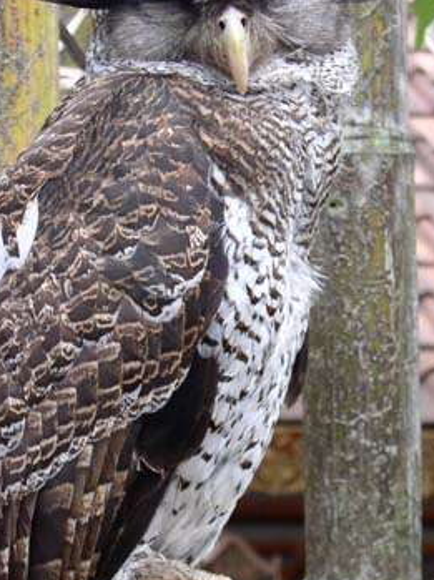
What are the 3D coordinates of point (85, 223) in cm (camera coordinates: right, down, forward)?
(-16, -8, 243)

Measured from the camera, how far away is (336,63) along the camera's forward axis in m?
2.75

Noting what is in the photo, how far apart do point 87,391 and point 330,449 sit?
431mm

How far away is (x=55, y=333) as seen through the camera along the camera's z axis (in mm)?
2387

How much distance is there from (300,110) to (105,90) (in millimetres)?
274

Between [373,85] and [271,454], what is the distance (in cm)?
254

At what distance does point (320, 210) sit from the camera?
8.89 feet

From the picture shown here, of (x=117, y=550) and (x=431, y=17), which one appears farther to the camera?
(x=431, y=17)

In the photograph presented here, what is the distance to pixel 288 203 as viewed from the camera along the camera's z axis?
2599 mm

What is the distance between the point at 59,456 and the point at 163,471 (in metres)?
0.15

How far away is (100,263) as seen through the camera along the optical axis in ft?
7.85

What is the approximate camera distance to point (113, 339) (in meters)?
2.37

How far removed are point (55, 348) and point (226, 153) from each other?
37 cm

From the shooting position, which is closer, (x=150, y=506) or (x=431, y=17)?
(x=150, y=506)

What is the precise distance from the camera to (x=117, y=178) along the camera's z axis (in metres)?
2.46

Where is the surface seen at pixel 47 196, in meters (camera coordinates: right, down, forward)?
(-0.21, -0.12, 2.47)

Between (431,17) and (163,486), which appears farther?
(431,17)

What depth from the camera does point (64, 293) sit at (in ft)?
7.85

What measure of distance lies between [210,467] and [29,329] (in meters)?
0.33

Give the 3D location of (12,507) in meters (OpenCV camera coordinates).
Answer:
(-0.25, 0.26, 2.35)

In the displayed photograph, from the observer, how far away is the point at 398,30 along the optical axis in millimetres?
2807
